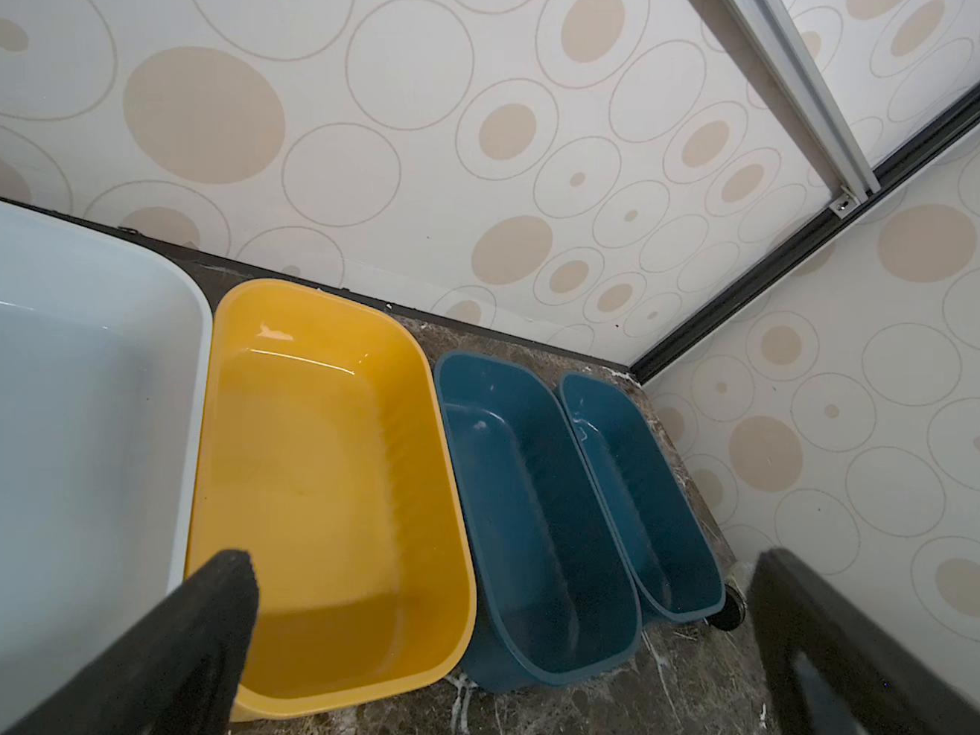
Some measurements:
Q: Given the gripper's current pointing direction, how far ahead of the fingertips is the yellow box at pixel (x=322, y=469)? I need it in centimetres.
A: The yellow box at pixel (x=322, y=469): 20.6cm.
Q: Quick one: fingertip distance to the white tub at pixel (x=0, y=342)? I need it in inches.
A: Around 13.1in, I'd say.
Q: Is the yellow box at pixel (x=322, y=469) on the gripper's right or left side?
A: Left for the yellow box at pixel (x=322, y=469).
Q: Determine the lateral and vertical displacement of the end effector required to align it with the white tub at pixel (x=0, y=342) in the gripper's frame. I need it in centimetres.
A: Move 27.8cm to the left and 5.9cm down.
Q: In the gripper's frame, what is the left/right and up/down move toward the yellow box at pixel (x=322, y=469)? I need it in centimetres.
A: It's 12.7cm to the left and 18.1cm down.
